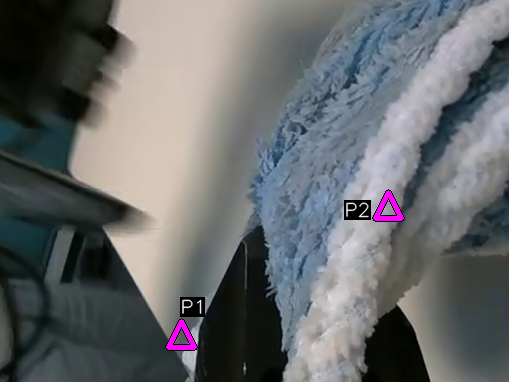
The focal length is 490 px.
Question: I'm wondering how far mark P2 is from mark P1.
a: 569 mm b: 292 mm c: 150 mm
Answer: b: 292 mm

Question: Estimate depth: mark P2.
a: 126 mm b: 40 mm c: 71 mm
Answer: c: 71 mm

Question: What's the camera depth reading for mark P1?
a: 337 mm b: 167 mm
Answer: a: 337 mm

